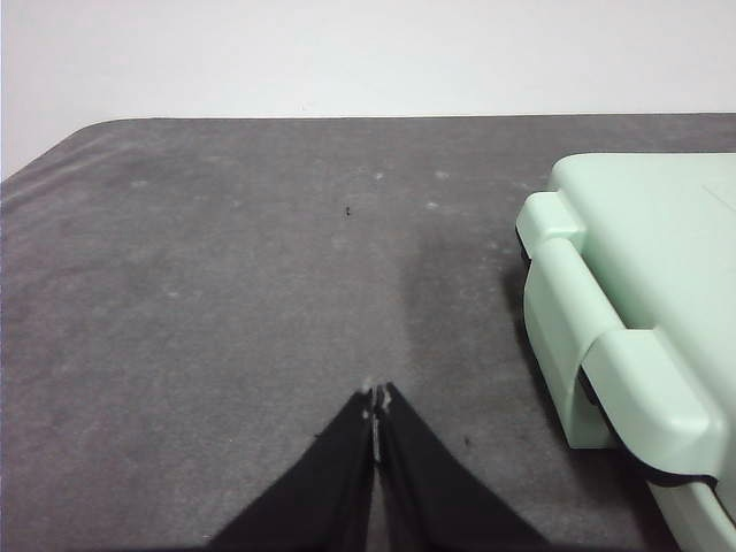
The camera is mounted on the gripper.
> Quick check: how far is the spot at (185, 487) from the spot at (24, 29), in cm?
approximately 64 centimeters
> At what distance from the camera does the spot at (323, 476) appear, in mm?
approximately 81 millimeters
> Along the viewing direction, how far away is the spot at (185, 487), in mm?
approximately 232 millimeters
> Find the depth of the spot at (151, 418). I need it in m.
approximately 0.26 meters
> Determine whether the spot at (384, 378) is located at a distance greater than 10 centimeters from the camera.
yes
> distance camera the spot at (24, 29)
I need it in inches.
approximately 24 inches
